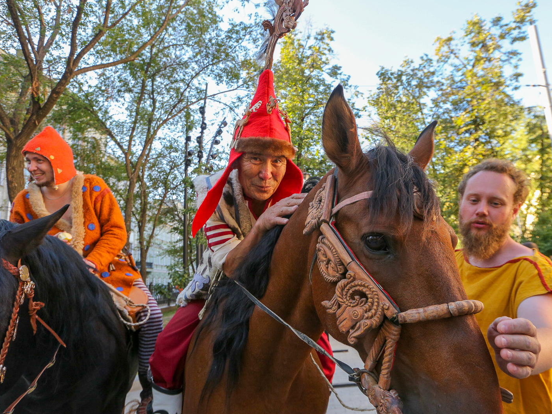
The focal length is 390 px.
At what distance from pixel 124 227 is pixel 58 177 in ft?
2.30

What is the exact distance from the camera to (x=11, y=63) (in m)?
10.3

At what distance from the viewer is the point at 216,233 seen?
8.20ft

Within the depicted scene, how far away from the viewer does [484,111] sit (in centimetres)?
1557

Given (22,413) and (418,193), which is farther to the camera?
(22,413)

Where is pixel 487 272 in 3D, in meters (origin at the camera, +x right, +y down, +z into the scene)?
(1.30, 0.40, 2.37)

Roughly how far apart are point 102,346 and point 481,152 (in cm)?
1623

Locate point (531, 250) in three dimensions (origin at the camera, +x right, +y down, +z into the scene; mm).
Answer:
(1537, 265, 2328)

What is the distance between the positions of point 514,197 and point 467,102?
629 inches

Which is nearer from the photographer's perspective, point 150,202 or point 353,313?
point 353,313

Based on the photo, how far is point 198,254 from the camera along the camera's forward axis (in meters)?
12.4

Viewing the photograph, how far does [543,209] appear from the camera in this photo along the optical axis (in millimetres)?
20489

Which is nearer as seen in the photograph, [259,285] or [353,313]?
[353,313]

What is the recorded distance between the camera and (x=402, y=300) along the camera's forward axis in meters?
1.29

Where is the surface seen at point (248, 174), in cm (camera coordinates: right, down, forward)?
(-18, -21, 259)

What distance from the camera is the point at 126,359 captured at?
10.4 feet

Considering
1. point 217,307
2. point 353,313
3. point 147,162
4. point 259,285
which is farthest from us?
point 147,162

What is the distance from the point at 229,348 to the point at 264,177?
1.07 metres

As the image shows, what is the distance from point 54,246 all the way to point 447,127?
54.1 feet

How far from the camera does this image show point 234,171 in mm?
2675

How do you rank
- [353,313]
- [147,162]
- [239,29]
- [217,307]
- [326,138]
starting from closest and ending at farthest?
[353,313] < [326,138] < [217,307] < [239,29] < [147,162]

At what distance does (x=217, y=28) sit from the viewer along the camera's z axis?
53.5 ft

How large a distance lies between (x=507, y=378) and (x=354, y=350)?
1.01m
